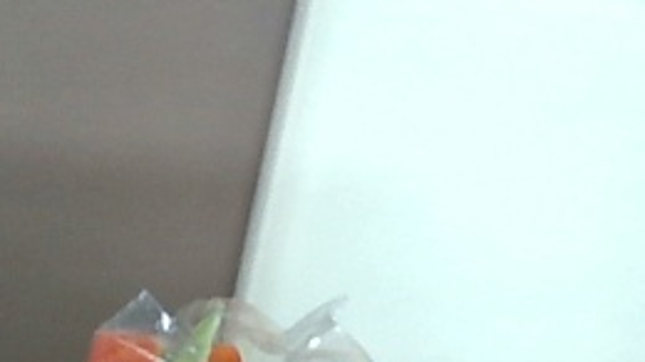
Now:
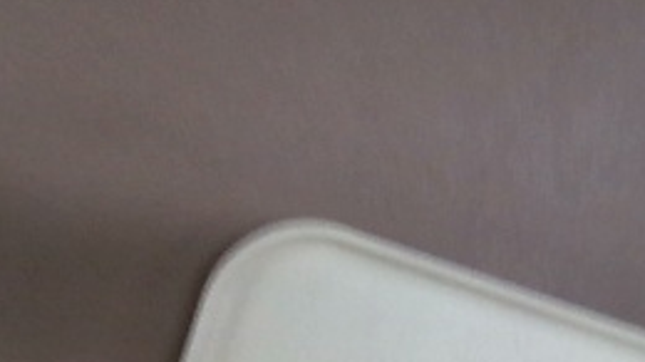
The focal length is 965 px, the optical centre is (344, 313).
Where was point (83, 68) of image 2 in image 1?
out of view
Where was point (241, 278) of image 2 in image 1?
out of view
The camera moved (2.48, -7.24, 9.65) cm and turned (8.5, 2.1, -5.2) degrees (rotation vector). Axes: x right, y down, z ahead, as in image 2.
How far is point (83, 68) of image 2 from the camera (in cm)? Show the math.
Match in image 1: out of view, so can't triangulate
Estimated depth ≈ 29.7 cm
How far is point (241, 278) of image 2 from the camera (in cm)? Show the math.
Match in image 1: out of view, so can't triangulate
Estimated depth ≈ 30.5 cm
